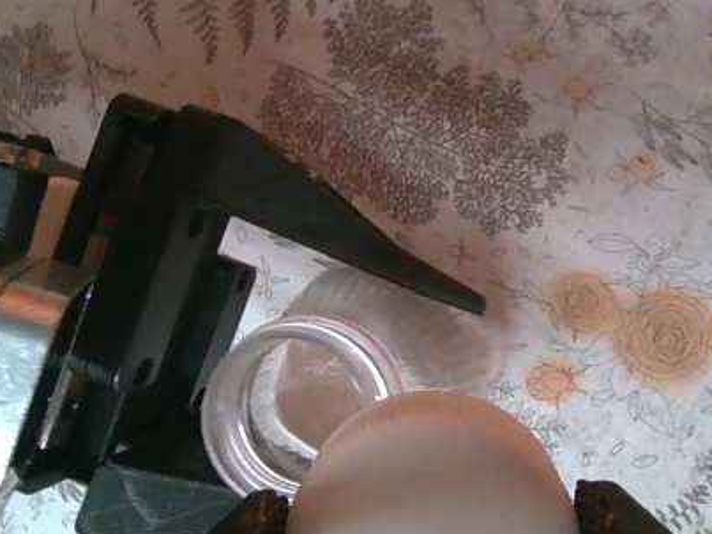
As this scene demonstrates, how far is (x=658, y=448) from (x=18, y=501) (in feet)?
1.064

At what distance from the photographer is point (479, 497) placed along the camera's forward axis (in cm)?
8.6

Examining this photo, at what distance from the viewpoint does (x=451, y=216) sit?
1.067 ft

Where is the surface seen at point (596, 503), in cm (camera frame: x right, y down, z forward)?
(2.9, 2.9, 8.0)

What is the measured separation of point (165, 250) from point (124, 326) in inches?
0.81

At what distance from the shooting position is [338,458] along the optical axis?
0.302 feet

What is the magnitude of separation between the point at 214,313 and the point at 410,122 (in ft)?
0.529

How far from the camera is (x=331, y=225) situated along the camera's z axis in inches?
6.63

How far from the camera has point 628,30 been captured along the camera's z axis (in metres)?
0.310

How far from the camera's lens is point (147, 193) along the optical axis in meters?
0.167

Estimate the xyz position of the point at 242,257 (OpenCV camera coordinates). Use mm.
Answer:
(-56, -5, 350)

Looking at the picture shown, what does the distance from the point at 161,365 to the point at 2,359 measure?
88 mm

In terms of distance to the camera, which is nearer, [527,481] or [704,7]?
[527,481]

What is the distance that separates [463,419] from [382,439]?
0.037ft

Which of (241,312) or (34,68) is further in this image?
(34,68)

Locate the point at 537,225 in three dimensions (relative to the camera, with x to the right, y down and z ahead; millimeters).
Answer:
(85, -19, 315)

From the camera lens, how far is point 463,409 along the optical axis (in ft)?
0.308

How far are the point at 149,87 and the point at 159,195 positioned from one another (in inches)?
8.69

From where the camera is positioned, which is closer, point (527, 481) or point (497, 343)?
point (527, 481)

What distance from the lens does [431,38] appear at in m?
0.332

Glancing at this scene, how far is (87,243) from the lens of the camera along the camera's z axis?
168 millimetres

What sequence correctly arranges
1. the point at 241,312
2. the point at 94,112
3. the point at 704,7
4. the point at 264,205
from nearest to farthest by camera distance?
1. the point at 264,205
2. the point at 241,312
3. the point at 704,7
4. the point at 94,112

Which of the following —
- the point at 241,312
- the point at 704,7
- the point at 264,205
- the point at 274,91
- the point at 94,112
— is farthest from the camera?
the point at 94,112
